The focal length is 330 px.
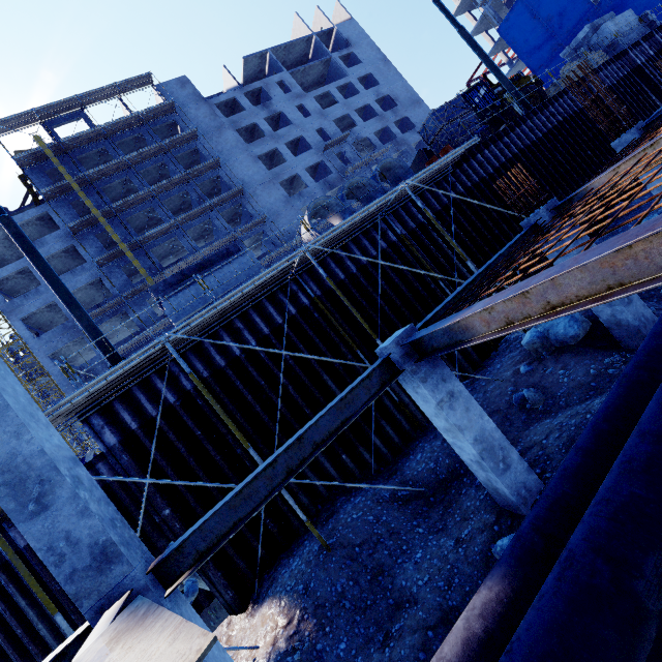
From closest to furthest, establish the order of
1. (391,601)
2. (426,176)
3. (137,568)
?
(137,568) < (391,601) < (426,176)

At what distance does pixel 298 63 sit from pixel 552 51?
3350 cm

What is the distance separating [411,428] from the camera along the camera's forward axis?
990 centimetres

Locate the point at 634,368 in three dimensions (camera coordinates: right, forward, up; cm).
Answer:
(493, 538, -61)

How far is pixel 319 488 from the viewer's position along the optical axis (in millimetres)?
8773

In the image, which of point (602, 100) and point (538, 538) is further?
point (602, 100)

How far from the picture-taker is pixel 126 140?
35.7 metres

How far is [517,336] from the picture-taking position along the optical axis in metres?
11.0

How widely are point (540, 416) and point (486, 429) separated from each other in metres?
2.77

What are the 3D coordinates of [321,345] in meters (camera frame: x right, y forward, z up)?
(-0.29, 9.78, -0.44)

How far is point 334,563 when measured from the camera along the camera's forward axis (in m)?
6.74

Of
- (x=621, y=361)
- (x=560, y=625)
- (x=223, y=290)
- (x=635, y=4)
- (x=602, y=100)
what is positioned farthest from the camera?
(x=635, y=4)

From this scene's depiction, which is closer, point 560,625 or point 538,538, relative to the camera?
point 560,625

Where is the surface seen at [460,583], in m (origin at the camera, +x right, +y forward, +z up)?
(2.12, 5.40, -4.13)

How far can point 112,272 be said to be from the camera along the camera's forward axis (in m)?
31.2

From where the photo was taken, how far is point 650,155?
5555 millimetres

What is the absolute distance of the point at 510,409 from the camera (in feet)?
26.6

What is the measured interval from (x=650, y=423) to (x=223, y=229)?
121 ft

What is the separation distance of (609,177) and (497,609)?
7.42m

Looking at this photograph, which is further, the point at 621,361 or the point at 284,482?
the point at 621,361

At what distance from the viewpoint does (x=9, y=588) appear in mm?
12523

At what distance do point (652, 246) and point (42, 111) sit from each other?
47096 millimetres

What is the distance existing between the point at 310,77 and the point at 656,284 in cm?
5678
